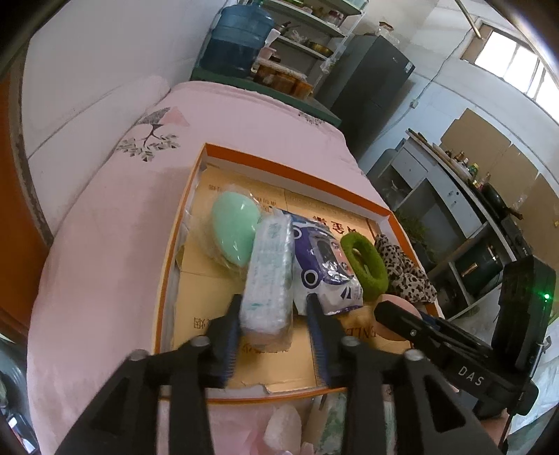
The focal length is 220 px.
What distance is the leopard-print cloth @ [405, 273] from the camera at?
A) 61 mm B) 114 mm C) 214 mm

C

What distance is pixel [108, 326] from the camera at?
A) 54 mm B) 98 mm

B

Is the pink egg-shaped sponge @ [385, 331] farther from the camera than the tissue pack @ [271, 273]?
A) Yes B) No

A

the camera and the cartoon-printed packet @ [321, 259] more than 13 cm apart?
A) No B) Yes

B

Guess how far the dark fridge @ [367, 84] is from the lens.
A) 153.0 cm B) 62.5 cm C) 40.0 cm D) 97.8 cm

A

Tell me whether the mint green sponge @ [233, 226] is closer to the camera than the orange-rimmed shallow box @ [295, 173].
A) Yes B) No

A

